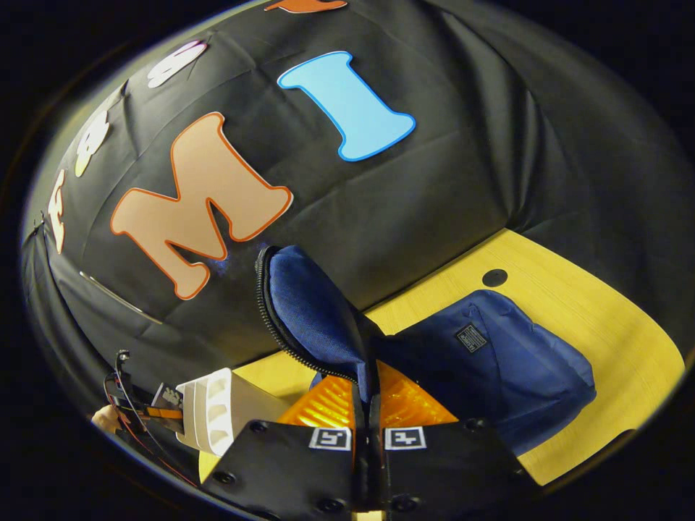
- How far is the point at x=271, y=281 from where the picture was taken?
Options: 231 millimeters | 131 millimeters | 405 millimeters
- 131 millimeters
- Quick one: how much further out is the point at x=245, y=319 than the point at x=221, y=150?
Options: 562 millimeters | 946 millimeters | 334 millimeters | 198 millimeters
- 198 millimeters
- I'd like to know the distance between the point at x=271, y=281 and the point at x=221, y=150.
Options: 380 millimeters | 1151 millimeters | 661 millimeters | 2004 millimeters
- 380 millimeters
